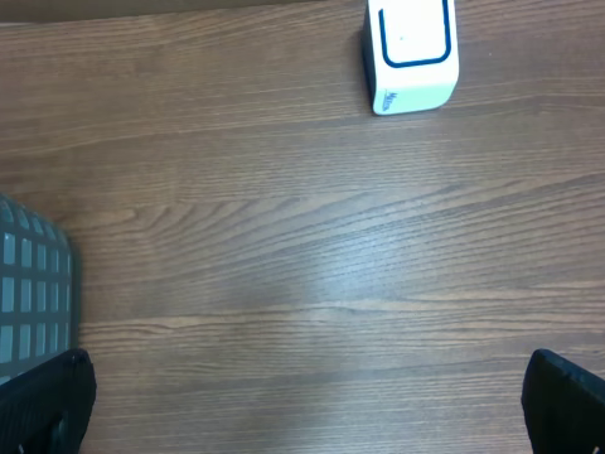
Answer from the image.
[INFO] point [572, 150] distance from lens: 47.8 cm
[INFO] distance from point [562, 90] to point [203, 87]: 43.8 cm
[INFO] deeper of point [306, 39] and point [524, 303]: Point [306, 39]
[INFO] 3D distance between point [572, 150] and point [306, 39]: 34.6 cm
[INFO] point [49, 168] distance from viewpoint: 48.1 cm
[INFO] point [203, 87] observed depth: 50.0 cm
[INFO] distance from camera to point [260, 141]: 48.5 cm
